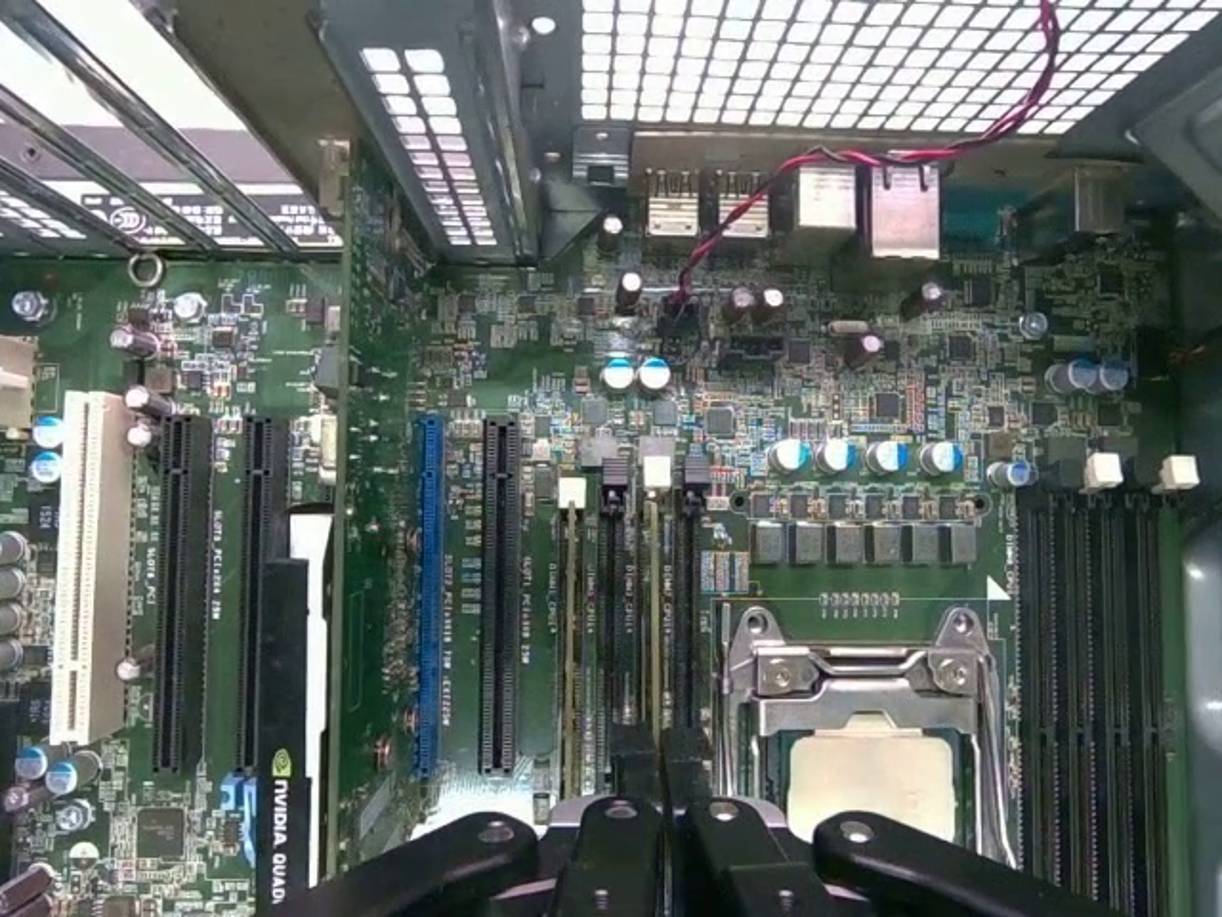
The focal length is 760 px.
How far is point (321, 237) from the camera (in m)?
0.188
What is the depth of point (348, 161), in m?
0.134
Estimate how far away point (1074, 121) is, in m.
0.166
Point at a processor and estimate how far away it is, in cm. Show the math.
Location: (869, 774)
Edge pixels: (789, 776), (951, 776)
Apparent size = 951 - 789 = 162 px
True size ~ 4.2 cm
Depth = focal length * true size / apparent size = 760 * 4.2 / 162 = 19.7 cm
